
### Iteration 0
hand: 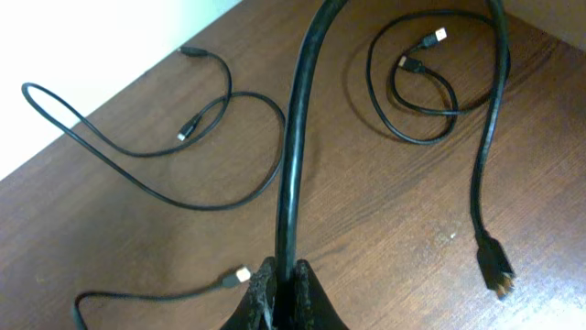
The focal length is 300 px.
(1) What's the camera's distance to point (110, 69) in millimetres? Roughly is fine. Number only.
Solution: 461

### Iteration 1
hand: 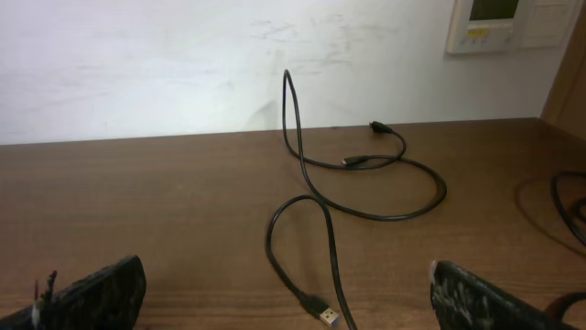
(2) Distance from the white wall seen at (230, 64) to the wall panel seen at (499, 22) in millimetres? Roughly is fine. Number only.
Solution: 497
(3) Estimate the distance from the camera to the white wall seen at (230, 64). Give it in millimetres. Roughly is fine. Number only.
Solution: 562
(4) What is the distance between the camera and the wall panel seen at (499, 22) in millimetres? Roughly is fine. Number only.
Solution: 532
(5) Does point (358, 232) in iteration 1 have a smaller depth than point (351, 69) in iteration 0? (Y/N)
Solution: Y
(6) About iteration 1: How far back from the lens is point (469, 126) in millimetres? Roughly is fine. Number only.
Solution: 610
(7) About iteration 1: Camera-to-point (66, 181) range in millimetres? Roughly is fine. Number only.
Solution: 481
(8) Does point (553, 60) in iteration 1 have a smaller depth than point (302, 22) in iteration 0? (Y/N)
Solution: N
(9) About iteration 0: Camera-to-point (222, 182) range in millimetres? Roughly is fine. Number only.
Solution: 387
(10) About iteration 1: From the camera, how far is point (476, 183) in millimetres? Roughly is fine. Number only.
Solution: 428
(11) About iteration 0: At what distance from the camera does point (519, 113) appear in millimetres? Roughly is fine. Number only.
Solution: 345
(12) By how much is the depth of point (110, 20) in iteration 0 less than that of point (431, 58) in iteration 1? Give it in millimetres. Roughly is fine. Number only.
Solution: 156
